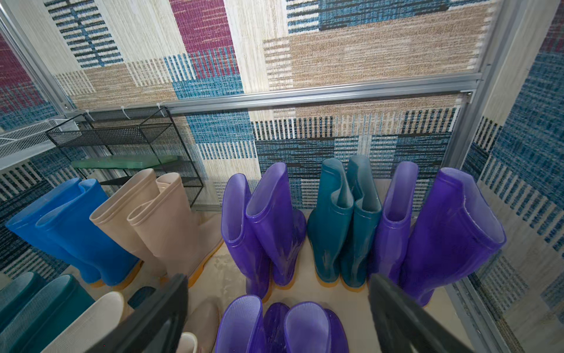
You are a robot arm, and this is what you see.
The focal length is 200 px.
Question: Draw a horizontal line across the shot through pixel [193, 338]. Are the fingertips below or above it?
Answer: The fingertips appear above pixel [193, 338] in the shot.

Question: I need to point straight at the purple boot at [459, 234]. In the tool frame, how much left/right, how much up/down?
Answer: It's 27.7 centimeters right and 12.5 centimeters down in the gripper's frame.

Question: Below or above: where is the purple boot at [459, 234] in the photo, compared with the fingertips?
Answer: The purple boot at [459, 234] appears above the fingertips in the photo.

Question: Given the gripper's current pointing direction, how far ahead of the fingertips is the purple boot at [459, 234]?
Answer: The purple boot at [459, 234]: 17.5 centimeters.

